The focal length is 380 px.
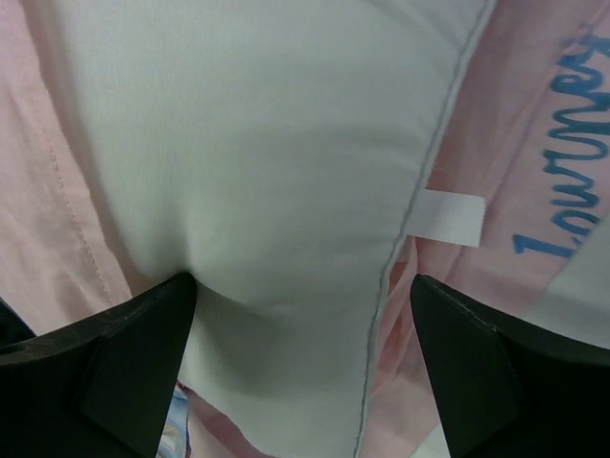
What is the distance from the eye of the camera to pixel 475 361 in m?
0.091

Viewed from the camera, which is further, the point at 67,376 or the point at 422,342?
the point at 422,342

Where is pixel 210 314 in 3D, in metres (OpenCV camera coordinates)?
(-0.039, 0.035, 0.154)

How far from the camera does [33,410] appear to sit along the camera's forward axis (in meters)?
0.062

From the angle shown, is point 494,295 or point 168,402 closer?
point 168,402

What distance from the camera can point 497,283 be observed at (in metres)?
0.178

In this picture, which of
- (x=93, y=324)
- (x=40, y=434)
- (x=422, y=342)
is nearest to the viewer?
(x=40, y=434)

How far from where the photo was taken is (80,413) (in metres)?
0.074

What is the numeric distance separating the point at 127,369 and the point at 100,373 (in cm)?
1.2

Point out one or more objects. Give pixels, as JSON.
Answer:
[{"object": "plump white pillow", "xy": [268, 143]}]

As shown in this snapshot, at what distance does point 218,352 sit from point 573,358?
0.420 feet

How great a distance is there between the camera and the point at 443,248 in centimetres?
17.8

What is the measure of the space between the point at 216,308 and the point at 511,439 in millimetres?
111

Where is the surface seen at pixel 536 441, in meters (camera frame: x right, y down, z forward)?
(0.043, 0.039, 0.069)

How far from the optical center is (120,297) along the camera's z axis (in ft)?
0.524

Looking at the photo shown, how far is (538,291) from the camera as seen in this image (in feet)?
0.571

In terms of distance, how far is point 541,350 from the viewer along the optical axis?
0.231 feet
